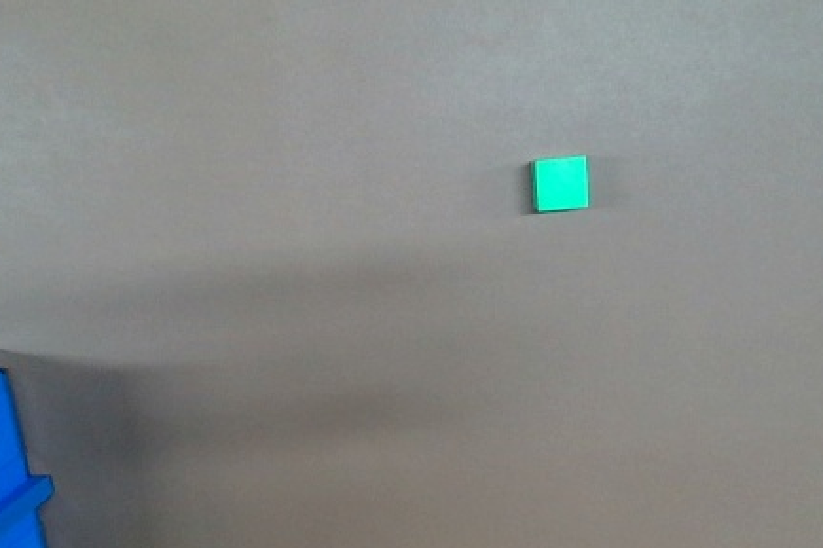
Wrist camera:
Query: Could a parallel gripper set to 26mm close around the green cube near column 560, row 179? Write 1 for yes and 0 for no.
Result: 0
